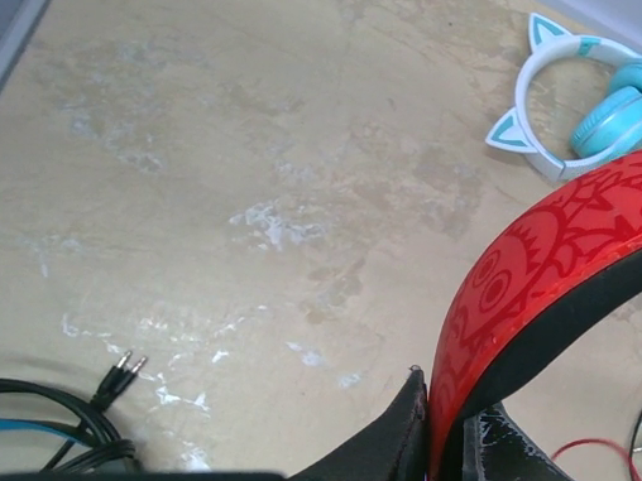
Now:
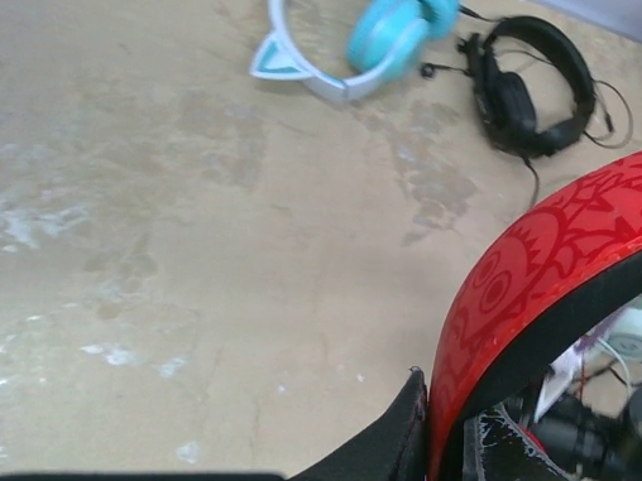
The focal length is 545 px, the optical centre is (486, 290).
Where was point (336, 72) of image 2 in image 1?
[557, 152]
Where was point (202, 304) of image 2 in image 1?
[389, 332]
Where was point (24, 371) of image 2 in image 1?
[241, 350]
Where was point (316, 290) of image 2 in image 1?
hidden
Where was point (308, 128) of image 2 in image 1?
[519, 196]
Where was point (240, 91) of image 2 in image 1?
[471, 153]
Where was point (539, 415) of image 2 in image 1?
out of view
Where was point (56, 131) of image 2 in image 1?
[322, 160]
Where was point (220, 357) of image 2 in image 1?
[389, 384]
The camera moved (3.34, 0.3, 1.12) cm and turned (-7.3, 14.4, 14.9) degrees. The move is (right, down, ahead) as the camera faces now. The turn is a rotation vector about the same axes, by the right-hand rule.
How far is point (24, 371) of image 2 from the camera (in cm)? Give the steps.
Same point in image 1: (241, 350)
Lens distortion: too large to triangulate
Estimated depth ~ 38.4 cm
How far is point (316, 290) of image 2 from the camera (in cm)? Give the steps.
Same point in image 1: hidden, so can't triangulate
Estimated depth ~ 50.4 cm
